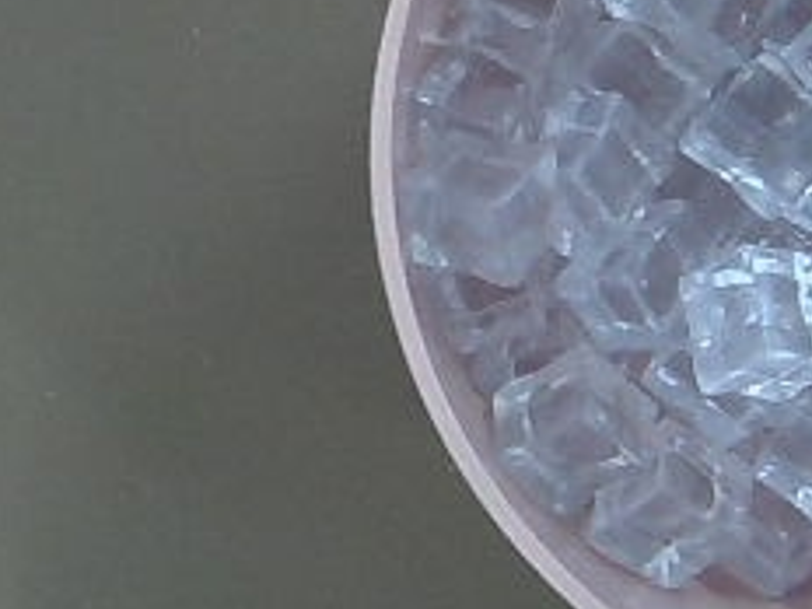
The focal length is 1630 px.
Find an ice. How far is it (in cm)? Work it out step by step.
Position in the image: (761, 320)
Edge pixels: (746, 246), (774, 397)
Size in pixels = √((774 - 746)² + (397 - 246)²) = 154 px
Physical size ≈ 2.9 cm
Depth = focal length × physical size / size in pixels = 1630 × 2.9 / 154 = 30.7 cm
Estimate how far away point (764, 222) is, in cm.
31.6
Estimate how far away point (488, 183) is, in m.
0.306
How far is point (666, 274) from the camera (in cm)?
31.4
